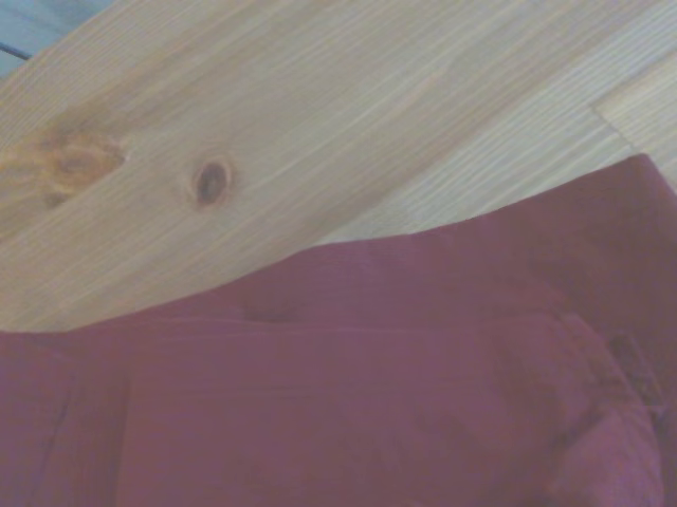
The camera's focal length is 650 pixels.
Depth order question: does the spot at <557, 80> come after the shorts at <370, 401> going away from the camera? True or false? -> True
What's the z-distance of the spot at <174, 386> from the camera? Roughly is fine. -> 20 centimetres
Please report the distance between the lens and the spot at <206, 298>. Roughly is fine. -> 22 centimetres
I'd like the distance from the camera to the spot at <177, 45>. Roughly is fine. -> 28 centimetres
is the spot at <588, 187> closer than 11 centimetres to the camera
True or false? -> False
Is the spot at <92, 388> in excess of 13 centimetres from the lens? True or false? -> True
